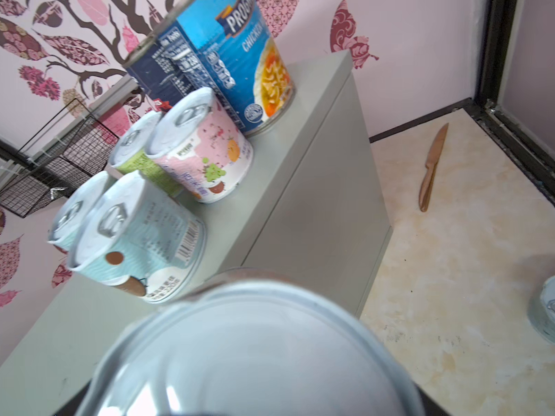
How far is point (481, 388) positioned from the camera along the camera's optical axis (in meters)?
0.34

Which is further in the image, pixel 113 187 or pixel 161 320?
pixel 113 187

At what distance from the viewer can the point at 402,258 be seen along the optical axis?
0.46 m

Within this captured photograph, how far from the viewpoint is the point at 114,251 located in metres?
0.13

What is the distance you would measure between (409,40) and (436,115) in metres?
0.18

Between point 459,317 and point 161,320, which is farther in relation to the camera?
point 459,317

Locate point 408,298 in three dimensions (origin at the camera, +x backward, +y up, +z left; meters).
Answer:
(-0.420, -0.138, -0.210)

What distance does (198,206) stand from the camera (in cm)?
21.1

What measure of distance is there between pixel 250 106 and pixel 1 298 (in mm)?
876

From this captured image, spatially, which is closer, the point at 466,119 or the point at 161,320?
the point at 161,320

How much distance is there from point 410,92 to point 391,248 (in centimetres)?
36.5

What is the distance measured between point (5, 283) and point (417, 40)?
3.869 ft

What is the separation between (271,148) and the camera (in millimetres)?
208

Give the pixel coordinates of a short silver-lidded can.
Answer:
[249, 345]

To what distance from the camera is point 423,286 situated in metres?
0.42

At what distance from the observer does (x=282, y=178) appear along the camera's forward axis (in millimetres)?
195

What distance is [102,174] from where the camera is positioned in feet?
0.67

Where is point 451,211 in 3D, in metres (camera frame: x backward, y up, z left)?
(-0.463, -0.004, -0.308)
